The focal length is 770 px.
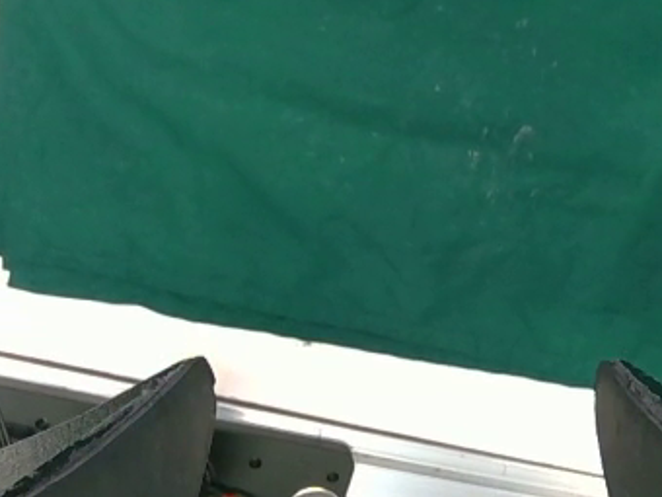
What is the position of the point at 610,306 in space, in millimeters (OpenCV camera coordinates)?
(145, 30, 381)

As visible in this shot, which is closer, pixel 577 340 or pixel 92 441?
pixel 92 441

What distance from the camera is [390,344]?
1.237ft

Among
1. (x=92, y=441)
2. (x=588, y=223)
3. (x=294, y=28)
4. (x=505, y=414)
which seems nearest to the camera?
(x=92, y=441)

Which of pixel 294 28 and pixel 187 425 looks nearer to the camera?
pixel 187 425

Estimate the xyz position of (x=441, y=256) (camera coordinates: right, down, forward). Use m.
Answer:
(0.054, 0.004, 0.368)

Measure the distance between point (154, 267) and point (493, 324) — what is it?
0.539ft

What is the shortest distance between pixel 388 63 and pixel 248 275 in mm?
116

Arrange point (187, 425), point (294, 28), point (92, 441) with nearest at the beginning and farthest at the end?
1. point (92, 441)
2. point (187, 425)
3. point (294, 28)

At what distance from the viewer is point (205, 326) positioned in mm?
370

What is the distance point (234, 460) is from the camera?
38.6cm

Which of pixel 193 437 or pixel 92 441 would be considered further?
pixel 193 437

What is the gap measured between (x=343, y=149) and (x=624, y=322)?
17.2cm

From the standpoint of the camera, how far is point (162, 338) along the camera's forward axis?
37.1cm

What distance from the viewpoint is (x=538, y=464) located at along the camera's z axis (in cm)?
40.6

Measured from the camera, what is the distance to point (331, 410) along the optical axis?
387 mm

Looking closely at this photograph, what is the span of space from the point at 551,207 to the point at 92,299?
219 mm

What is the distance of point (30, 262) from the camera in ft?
1.157

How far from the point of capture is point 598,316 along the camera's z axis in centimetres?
38.2

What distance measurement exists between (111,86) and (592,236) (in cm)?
23.2

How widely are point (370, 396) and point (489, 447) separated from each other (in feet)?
0.240

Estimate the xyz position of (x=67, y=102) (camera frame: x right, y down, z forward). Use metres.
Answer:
(-0.108, -0.060, 0.338)

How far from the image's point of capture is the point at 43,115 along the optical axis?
13.33 inches
